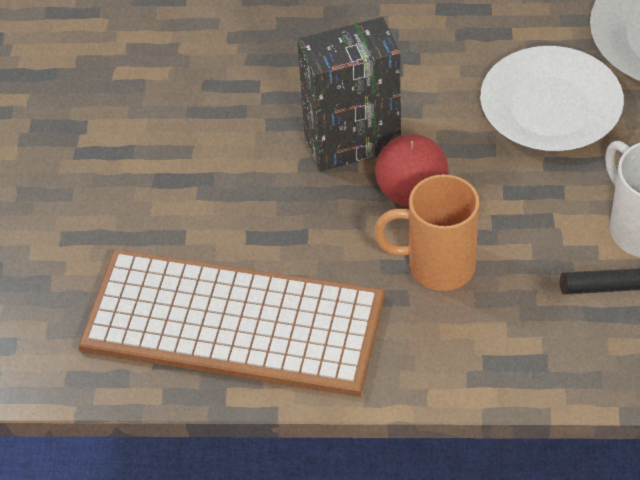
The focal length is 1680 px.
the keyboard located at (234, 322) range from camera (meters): 1.76
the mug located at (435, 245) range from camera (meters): 1.73
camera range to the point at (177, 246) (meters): 1.84
